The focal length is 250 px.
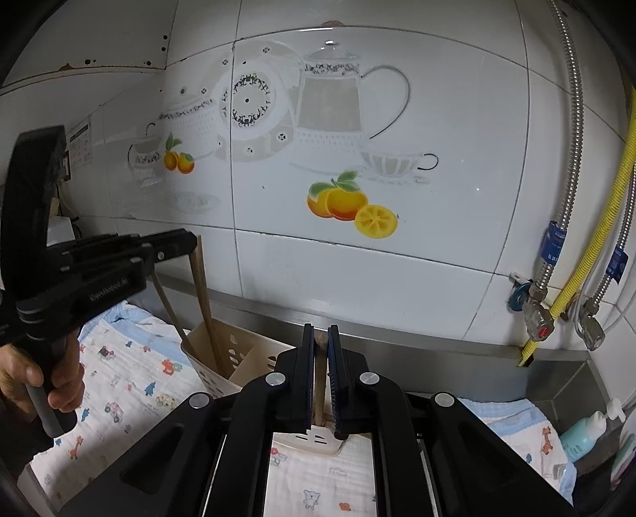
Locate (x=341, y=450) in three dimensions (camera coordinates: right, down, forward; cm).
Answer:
(3.2, 23.9, 26.1)

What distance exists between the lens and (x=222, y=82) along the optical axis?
211mm

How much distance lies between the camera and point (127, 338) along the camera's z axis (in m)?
0.384

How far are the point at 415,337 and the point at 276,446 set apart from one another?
239 mm

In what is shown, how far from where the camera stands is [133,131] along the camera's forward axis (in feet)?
0.877

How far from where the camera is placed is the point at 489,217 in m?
0.212

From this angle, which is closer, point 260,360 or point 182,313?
point 260,360

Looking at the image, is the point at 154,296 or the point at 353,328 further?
the point at 154,296

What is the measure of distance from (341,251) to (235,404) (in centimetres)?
23.3

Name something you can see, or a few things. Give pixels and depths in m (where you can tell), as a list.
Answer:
- soap bottle (584,429)
- holder (223,354): 0.294 m
- beige slotted spatula (313,437): 0.222 m
- patterned baby cloth (131,381): 0.302 m

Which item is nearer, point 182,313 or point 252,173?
point 252,173

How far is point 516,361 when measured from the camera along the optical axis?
0.257m

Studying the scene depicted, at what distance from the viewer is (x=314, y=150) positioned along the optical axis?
23.3 centimetres

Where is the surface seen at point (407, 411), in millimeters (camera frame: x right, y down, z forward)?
(27, 42, 61)

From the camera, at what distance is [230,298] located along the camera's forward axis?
36.0 centimetres

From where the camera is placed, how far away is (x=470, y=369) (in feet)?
0.933

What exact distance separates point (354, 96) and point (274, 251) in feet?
0.677

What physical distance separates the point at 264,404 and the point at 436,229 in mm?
240
